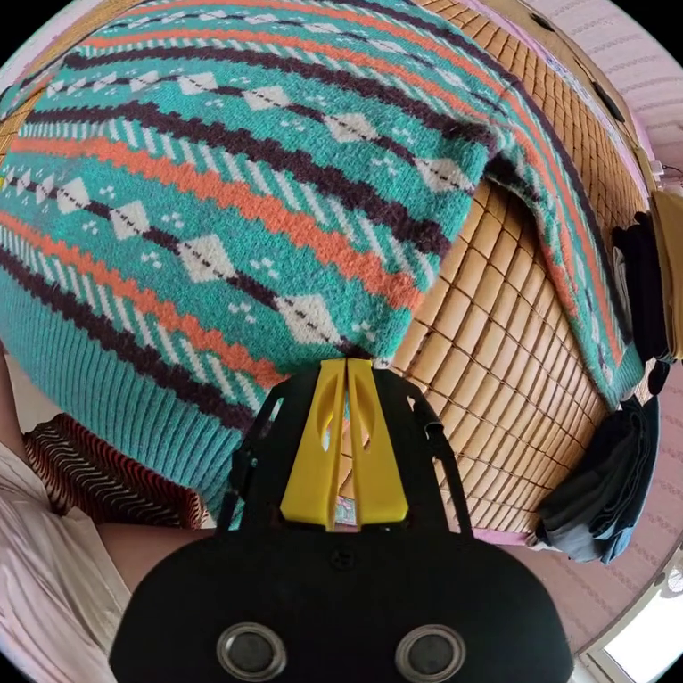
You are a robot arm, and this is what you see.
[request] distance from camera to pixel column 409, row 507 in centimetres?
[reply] 5.6 cm
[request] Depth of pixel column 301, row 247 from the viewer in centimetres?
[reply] 15.3 cm
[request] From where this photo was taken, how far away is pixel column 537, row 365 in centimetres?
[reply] 22.6 cm
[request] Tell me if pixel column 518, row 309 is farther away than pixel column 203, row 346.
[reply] yes
